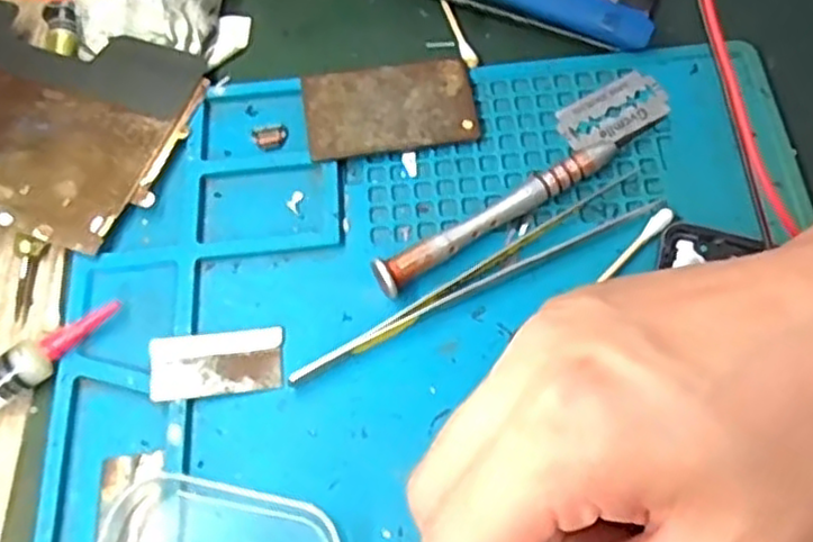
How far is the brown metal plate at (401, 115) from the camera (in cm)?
27.9
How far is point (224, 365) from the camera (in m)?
0.237
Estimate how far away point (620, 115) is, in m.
0.277
